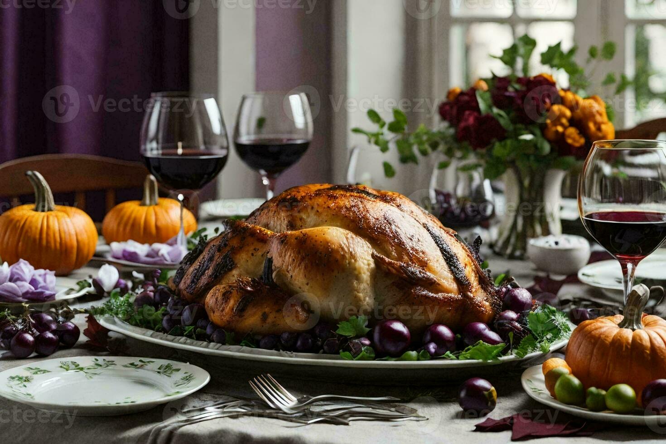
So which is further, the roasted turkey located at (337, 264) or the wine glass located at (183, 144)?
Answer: The wine glass is more distant.
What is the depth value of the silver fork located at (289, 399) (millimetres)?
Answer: Somewhere near 1148 mm.
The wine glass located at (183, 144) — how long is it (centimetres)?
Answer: It measures roughly 21.8 cm.
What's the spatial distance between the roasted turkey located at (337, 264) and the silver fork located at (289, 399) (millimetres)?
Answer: Looks like 177 mm.
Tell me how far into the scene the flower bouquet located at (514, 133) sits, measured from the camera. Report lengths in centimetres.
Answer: Around 185.9 cm.
